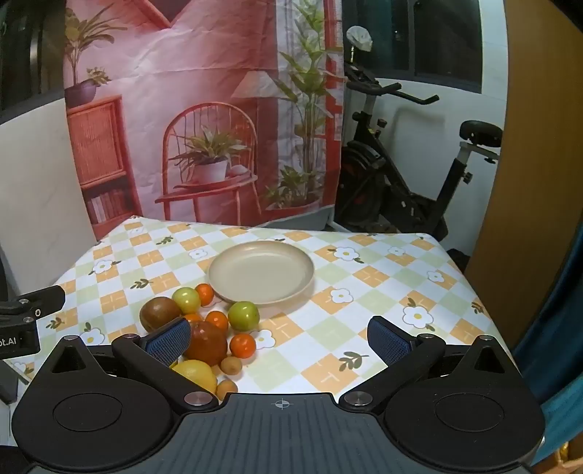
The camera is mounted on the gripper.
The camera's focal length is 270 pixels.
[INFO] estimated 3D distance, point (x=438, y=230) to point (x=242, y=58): 1158 mm
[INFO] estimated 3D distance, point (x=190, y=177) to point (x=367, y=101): 966 mm
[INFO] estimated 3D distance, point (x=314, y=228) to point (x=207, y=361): 1292 mm
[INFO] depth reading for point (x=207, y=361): 330 mm
